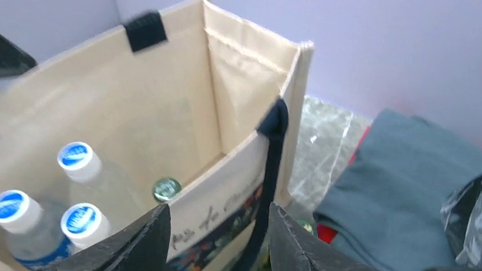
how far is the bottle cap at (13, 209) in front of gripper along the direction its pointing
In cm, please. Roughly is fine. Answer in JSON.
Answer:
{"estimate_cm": 6}
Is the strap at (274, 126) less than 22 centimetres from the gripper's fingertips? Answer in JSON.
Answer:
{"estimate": true}
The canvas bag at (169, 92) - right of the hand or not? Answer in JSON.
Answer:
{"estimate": false}
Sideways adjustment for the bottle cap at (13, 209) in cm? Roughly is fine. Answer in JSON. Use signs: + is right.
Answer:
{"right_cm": -17}
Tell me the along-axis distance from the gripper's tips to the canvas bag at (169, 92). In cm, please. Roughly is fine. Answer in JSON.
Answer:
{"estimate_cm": 23}
